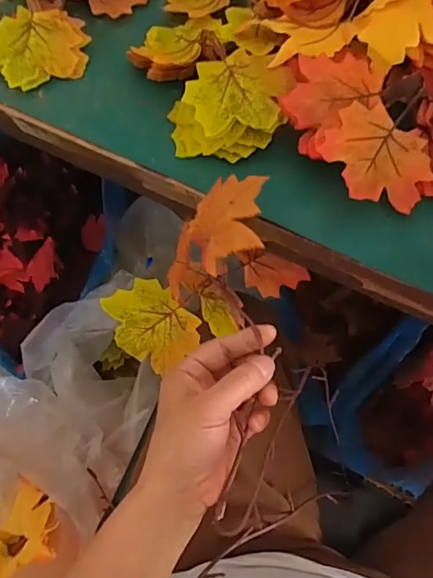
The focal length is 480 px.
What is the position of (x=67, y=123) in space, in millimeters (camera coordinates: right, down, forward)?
(-134, -149, 438)

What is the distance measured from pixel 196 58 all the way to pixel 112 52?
0.099m

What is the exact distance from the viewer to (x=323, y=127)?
0.390m

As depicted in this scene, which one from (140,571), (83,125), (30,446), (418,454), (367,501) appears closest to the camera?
(140,571)

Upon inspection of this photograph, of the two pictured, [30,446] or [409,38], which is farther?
[30,446]

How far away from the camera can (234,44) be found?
16.94 inches

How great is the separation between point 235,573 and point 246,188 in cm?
31.7

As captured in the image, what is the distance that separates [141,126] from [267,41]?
135mm

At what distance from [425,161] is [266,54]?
16.4cm

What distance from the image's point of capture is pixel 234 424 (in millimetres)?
328

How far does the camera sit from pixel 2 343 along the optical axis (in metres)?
0.899

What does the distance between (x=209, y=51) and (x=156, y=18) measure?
10.9cm

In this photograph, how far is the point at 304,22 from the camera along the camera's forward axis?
0.438 meters

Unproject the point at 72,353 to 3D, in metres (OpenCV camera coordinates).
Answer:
(-0.209, 0.094, 0.695)

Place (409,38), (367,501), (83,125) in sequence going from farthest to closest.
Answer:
(367,501) → (83,125) → (409,38)

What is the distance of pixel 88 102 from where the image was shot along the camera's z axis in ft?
1.476

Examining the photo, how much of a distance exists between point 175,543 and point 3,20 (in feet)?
1.623

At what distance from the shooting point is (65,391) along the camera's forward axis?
67.6 cm

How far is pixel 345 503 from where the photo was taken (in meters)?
0.565

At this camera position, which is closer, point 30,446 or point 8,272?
point 30,446

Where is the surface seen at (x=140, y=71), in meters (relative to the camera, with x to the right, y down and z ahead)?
(-0.070, -0.202, 0.453)

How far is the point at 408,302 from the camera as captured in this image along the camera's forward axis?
1.253 ft

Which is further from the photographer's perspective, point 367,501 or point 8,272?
point 8,272
